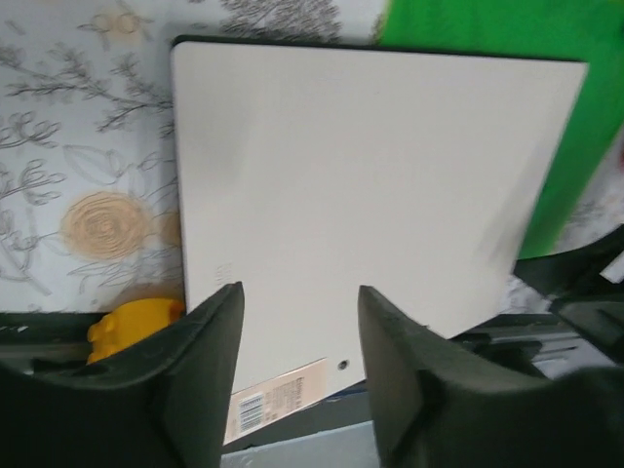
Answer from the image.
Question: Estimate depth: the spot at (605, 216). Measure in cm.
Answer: 51.3 centimetres

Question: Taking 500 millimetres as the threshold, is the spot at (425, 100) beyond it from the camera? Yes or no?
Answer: no

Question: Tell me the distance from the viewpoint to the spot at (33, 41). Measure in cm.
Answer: 14.9 centimetres

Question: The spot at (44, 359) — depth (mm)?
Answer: 225 millimetres

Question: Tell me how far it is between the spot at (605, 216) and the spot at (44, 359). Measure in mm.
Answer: 589 millimetres

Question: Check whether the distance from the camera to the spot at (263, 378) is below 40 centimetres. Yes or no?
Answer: yes

